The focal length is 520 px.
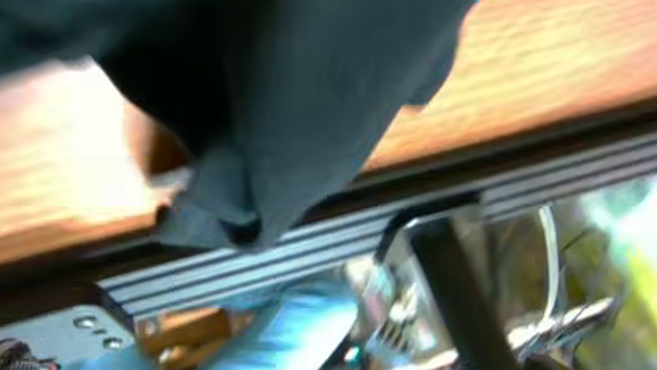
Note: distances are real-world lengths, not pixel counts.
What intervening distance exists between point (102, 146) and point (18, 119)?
0.085 feet

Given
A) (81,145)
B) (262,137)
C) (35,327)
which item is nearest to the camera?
(262,137)

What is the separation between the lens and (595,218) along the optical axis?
1331 millimetres

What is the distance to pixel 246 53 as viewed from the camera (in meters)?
0.10

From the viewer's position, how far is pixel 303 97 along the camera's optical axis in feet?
0.33

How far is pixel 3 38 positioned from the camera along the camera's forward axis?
0.323 feet

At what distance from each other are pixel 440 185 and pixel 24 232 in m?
0.17

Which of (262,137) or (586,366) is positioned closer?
(262,137)

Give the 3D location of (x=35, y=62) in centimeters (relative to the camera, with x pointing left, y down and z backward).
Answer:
(6.3, -2.6, -10.5)

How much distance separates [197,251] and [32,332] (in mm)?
76

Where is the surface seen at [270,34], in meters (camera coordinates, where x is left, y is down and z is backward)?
(0.011, -0.028, -0.095)

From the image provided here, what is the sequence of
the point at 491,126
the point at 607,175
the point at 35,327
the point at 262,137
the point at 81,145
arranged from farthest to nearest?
the point at 607,175, the point at 491,126, the point at 35,327, the point at 81,145, the point at 262,137

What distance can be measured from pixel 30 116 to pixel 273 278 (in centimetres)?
14.6

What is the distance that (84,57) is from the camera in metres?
0.11

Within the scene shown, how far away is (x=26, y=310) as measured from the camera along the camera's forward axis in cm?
18.7

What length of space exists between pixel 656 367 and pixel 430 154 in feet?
4.53

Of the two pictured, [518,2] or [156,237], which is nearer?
[518,2]

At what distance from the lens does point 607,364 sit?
1.42 metres

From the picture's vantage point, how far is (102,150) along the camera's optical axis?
0.508 ft

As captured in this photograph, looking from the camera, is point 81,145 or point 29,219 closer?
point 81,145

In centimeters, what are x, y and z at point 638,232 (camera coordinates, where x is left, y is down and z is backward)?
(-72.0, 11.2, -127.0)

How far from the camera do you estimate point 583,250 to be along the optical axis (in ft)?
4.32

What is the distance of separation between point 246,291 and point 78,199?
0.348ft
